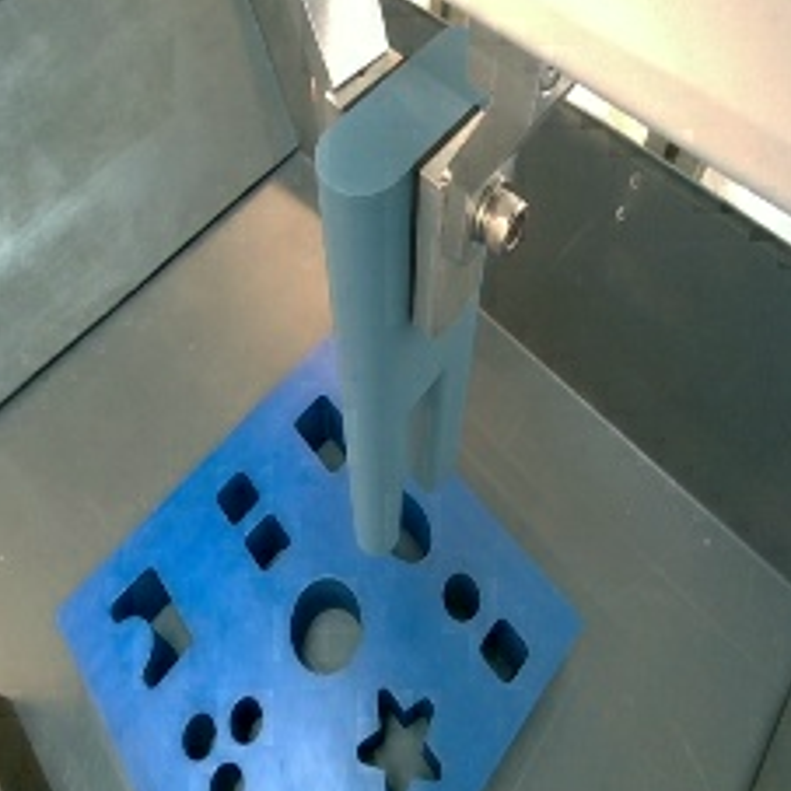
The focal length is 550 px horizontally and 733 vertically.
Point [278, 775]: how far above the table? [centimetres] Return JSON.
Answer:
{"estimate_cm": 4.9}
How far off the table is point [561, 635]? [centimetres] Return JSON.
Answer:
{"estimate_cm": 4.9}
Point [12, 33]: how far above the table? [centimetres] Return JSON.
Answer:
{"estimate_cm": 16.7}
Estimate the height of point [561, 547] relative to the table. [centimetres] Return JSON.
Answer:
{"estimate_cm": 0.0}
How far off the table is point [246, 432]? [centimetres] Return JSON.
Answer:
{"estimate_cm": 5.0}
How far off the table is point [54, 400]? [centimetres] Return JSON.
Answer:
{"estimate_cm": 0.0}
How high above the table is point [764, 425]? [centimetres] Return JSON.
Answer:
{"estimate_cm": 7.1}
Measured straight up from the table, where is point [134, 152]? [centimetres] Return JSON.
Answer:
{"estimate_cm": 7.6}
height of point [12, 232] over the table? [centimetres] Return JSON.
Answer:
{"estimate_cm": 8.2}
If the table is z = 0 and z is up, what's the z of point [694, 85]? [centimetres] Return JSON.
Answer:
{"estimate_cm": 33.9}
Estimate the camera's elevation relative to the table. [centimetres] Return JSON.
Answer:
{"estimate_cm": 37.8}
